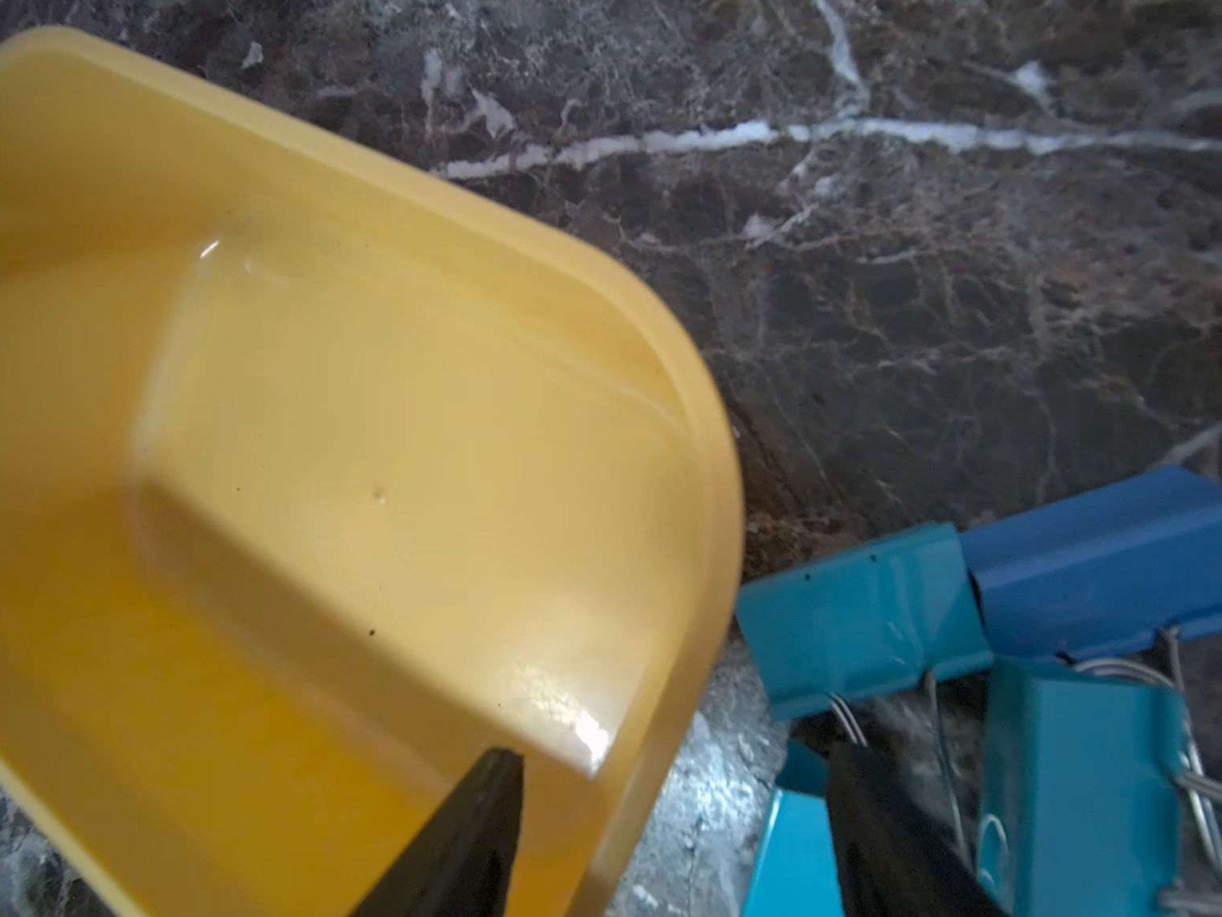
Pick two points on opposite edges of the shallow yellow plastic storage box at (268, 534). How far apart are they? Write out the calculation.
Actual size: about 16.1 cm
Edge pixels: (115, 907), (418, 172)
Size in pixels = sqrt((418 - 115)^2 + (907 - 172)^2) = 795 px
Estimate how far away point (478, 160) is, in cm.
17.5
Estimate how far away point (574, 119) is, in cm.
16.5
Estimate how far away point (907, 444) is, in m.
0.138
